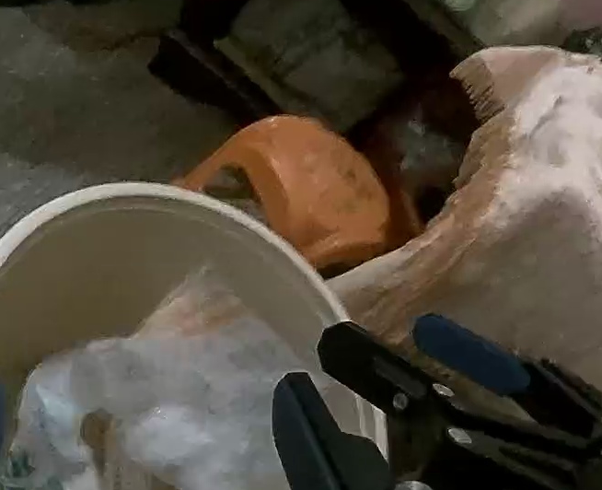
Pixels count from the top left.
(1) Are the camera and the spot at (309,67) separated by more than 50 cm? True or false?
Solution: true
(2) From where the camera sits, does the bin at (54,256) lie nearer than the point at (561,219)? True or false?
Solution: true
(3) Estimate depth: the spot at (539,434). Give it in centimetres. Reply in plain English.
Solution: The spot at (539,434) has a depth from the camera of 15.6 cm.
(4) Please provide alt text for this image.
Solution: A robotic gripper beside a round, cream-colored container in a dim, cluttered area.
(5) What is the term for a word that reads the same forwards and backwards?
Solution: Such a word is called a palindrome.
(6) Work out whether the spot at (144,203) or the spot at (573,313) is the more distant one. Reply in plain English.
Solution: Of the spot at (144,203) and the spot at (573,313), the one farther from the camera is the spot at (573,313).
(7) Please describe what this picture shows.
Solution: Black gripper fingers, one with a blue tip, are positioned near a round, pale container holding whitish material, with an orange object and a pale, fabric-like item behind it.
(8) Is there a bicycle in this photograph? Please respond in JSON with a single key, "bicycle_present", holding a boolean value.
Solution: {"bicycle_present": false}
